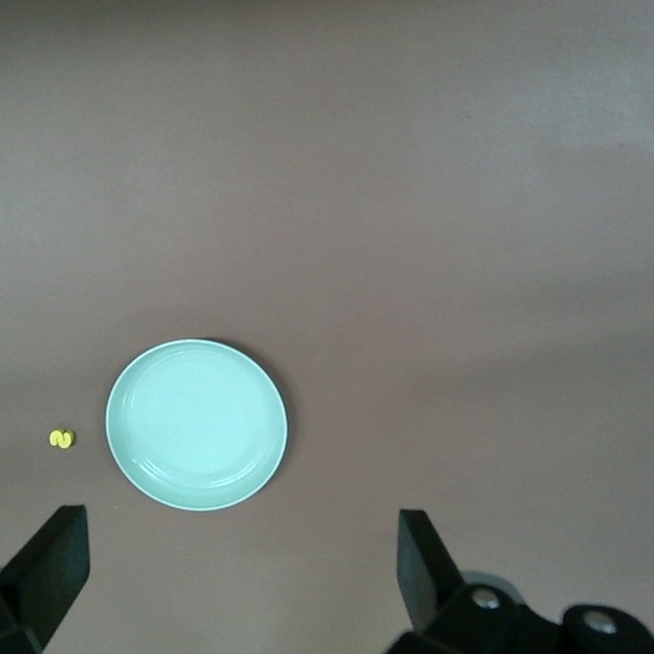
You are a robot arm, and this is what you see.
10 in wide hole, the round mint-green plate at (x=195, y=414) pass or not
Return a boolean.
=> true
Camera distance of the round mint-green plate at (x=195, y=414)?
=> 23 in
